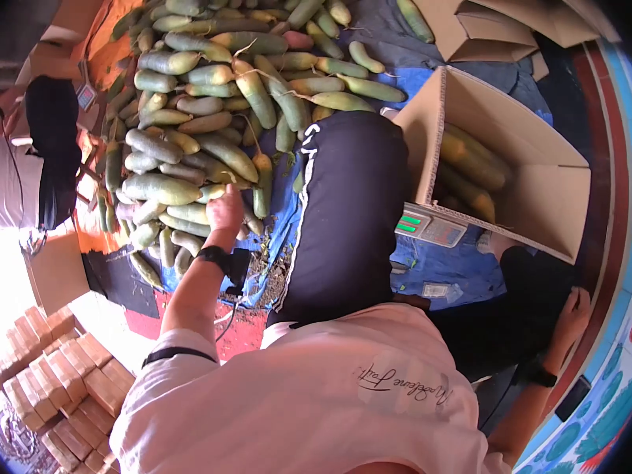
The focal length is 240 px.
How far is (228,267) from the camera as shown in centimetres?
43.5

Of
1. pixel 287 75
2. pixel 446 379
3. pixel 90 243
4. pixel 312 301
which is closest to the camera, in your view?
pixel 446 379

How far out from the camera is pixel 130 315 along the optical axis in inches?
34.75

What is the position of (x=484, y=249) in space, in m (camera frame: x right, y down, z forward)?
(0.557, 0.041, 0.663)

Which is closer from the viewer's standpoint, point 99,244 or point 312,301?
point 312,301

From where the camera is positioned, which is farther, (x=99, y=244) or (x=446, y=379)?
(x=99, y=244)

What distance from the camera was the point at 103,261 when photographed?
2.682 feet

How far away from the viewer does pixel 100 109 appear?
0.63 m

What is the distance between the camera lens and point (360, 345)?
0.775 feet

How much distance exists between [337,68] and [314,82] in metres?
0.10

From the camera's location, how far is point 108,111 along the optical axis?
58.5cm

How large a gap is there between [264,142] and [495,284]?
960 millimetres

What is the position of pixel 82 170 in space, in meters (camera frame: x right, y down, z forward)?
(-0.955, -0.278, 0.621)

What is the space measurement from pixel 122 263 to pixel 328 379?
103.5 centimetres

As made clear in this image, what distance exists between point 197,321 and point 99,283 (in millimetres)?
1069

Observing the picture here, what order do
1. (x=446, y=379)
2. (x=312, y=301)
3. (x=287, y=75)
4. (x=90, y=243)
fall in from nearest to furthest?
(x=446, y=379) → (x=312, y=301) → (x=287, y=75) → (x=90, y=243)

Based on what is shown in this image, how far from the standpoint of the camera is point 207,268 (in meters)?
0.39

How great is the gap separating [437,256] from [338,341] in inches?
23.66

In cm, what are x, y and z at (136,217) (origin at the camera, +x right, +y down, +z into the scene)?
(-55.6, -6.1, 60.7)

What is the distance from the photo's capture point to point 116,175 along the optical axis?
569 millimetres

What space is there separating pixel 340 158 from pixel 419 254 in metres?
0.57

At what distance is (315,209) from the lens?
269mm
